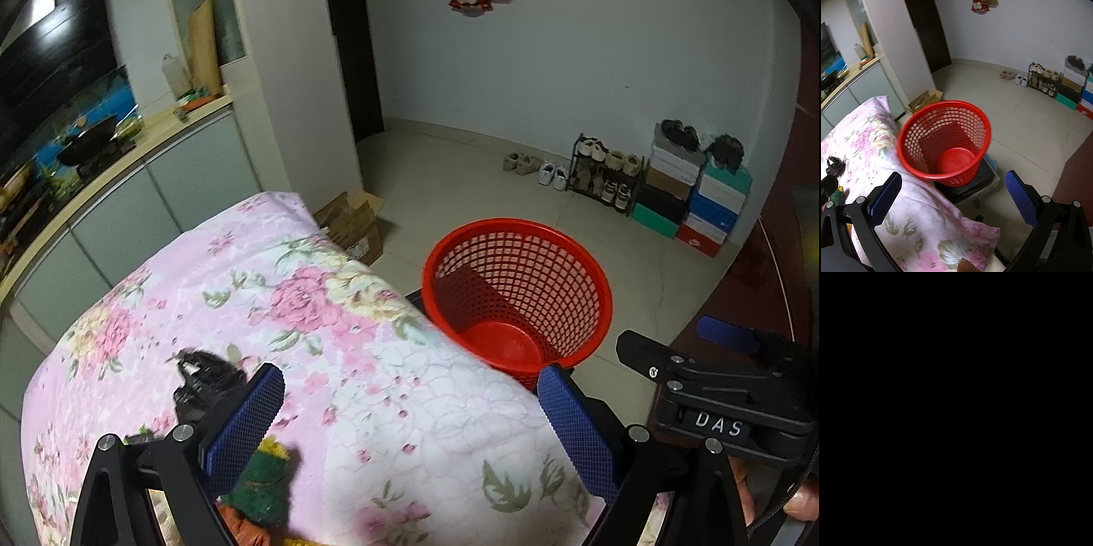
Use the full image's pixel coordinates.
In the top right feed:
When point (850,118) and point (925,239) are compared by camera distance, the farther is point (850,118).
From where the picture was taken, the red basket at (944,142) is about 42.5 cm away.
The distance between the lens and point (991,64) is 175.5 cm.
